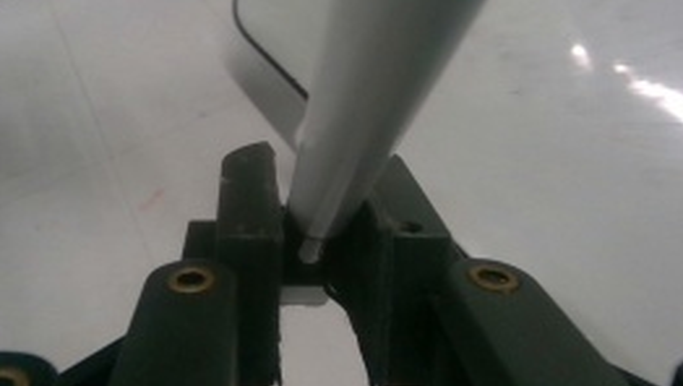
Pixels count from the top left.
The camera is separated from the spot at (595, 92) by 157 mm.
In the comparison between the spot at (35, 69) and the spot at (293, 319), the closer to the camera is the spot at (293, 319).
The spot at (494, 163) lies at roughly 171 mm from the camera.
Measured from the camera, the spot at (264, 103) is 278 mm away.
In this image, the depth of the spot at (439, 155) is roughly 183 mm.
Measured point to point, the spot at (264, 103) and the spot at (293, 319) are 122 mm apart.
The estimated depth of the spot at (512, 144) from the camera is 168 mm.
